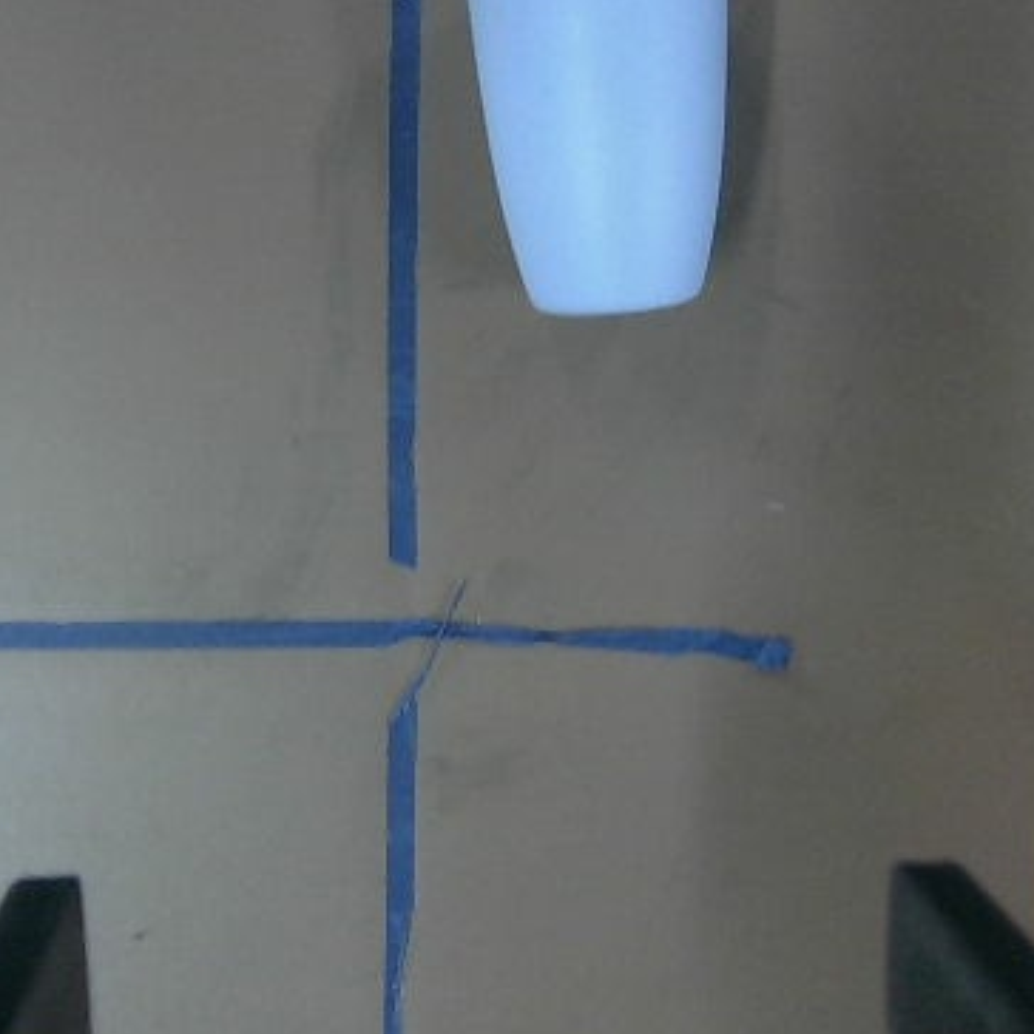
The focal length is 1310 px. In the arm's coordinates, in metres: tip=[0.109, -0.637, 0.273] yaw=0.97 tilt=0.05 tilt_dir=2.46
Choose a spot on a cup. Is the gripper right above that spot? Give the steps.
Cup: pixel (597, 29)
Spot straight below the gripper: (416, 552)
Offset right in the image ≈ 0.054 m
Offset up in the image ≈ 0.160 m
Image right, in the arm's axes = (cos(yaw), sin(yaw)) = (cos(0.97), sin(0.97)) = (0.565, 0.825)
Image up, in the arm's axes = (-sin(yaw), cos(yaw)) = (-0.825, 0.565)
Move = offset right · image right + offset up · image up = 0.054 · (0.565, 0.825) + 0.160 · (-0.825, 0.565) = (-0.101, 0.135) m
Target = tip + move = (0.109, -0.637) + (-0.101, 0.135) = (0.008, -0.502) m
Distance to move = √((-0.101)² + 0.135²) = 0.169 m
Lined up (within 0.02 m)? 0.169 ≥ 0.02, so no
